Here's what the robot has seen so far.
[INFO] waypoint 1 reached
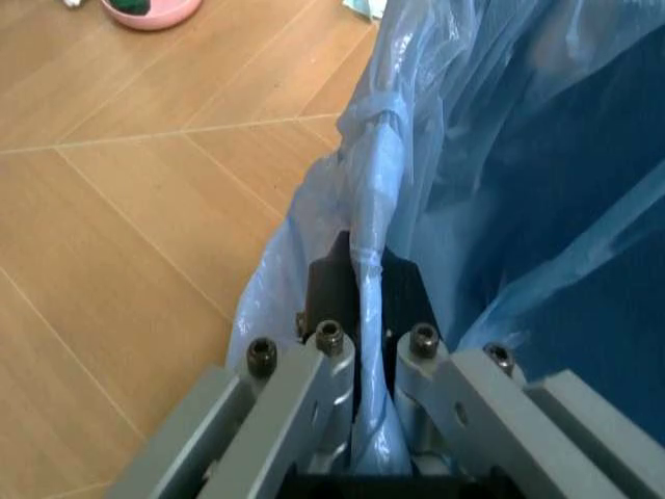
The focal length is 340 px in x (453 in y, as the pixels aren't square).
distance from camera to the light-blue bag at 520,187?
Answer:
0.203 metres.
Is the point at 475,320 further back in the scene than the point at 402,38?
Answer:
Yes.
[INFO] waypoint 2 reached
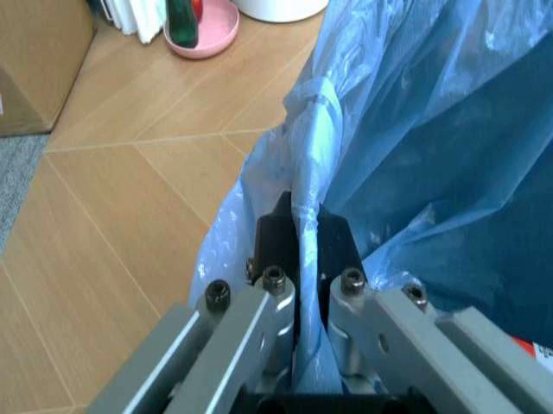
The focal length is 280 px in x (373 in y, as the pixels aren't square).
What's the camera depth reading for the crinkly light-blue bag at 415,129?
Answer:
0.192 metres.
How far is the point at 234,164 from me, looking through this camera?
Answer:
0.579 metres.
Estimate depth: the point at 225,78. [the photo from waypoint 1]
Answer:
0.619 metres.
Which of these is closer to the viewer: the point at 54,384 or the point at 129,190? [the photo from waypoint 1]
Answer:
The point at 54,384.
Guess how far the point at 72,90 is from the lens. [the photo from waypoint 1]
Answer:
0.582 metres.
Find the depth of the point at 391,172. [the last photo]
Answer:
0.220 metres.
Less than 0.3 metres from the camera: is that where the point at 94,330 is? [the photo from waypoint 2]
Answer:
No.
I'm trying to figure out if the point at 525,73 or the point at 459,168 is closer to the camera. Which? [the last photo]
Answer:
The point at 525,73.
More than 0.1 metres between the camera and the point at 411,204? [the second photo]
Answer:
Yes.
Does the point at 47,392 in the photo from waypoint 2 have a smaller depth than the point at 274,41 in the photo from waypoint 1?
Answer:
Yes.
